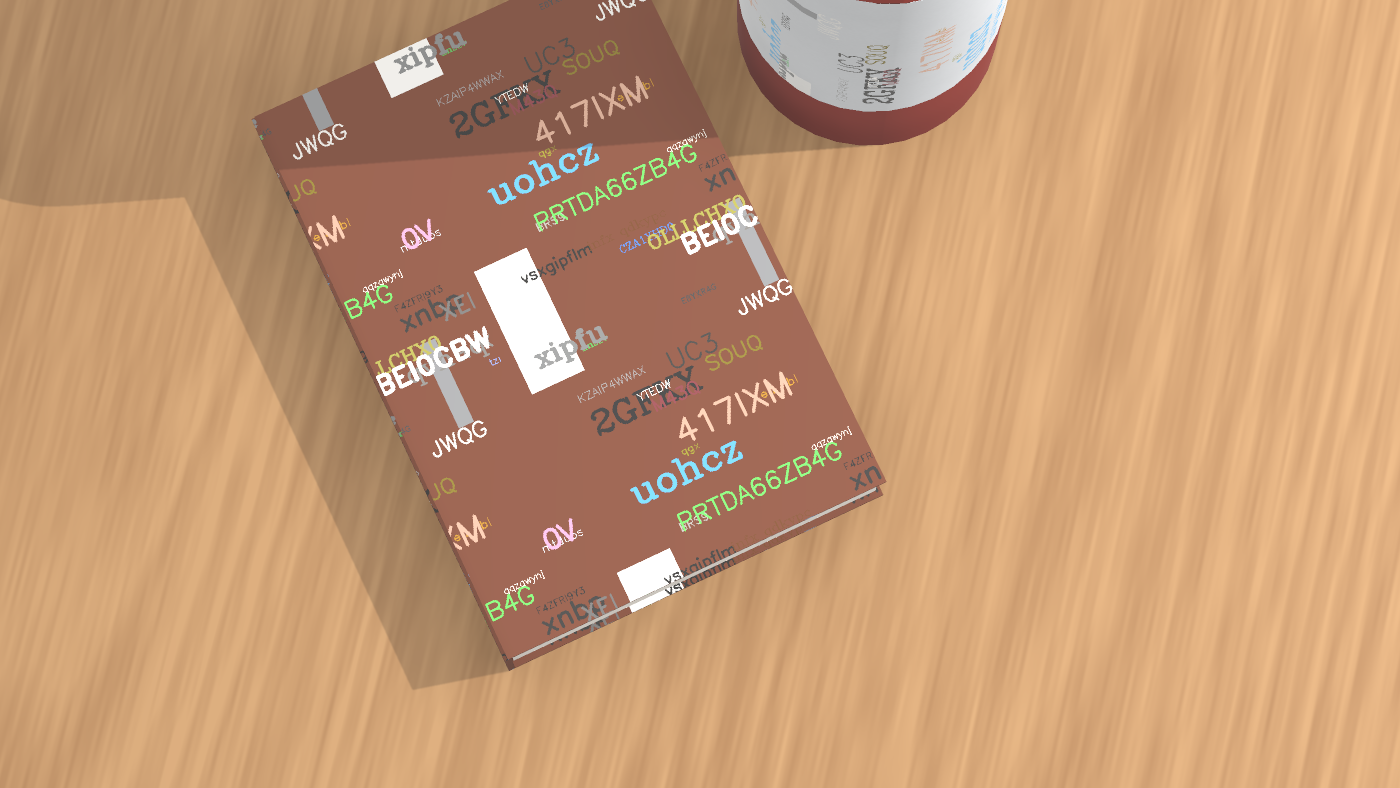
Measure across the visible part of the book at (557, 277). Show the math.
True size: about 17.2 cm
Opposite edges: (442, 31), (699, 580)
Size in pixels = sqrt((699 - 442)^2 + (580 - 31)^2) = 606 px
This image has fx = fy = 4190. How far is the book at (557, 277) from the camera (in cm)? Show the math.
Distance = focal length * true size / size in pixels = 4190 * 17.2 / 606 = 118.9 cm
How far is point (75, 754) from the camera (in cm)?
117.9
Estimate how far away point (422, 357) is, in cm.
117.4
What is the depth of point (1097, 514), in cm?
119.0
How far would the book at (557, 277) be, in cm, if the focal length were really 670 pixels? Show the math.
Distance = focal length * true size / size in pixels = 670 * 17.2 / 606 = 19.0 cm
